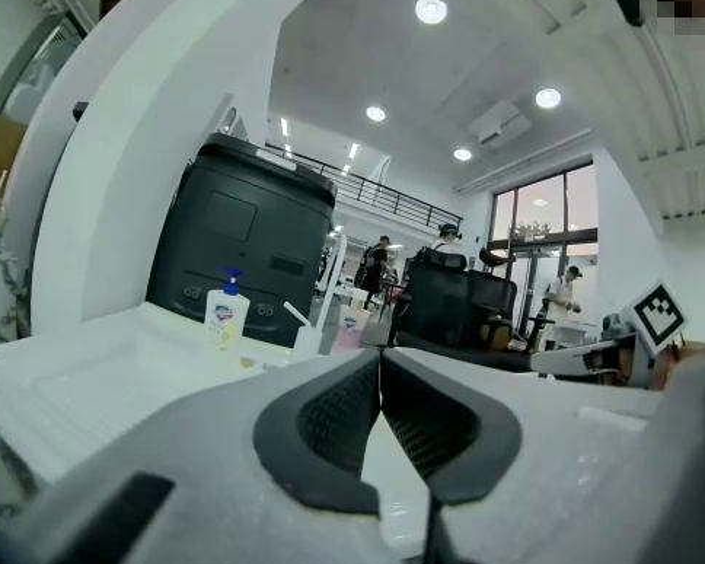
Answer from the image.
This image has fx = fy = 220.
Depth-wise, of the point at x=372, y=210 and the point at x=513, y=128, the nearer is the point at x=513, y=128.
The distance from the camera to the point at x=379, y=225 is 6.20 m.
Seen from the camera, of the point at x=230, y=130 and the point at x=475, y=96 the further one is the point at x=475, y=96.
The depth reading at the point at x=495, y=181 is 5.23 m.
